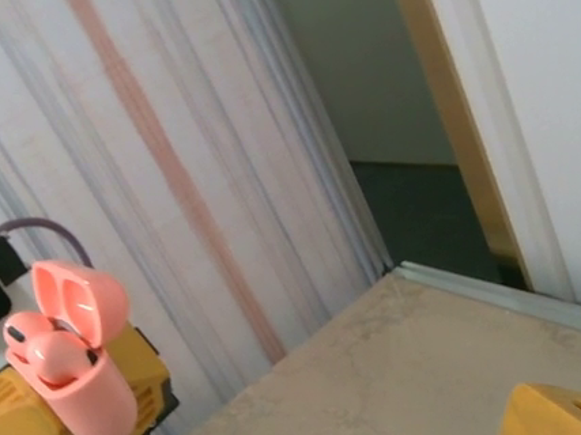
### Gust hitting the lid on its centre-facing side: would it move right or left in the photo?
Left.

### In the camera image, with column numbers increasing rightward, does the salmon-pink earbud at (57,354) have a larger or smaller column number than the gripper?
Smaller.

### From the viewpoint of someone looking out from the camera, is the lid on their right or left?
Left.

### Turned upside down, would this picture show the salmon-pink earbud at (57,354) on the gripper's left?
No.

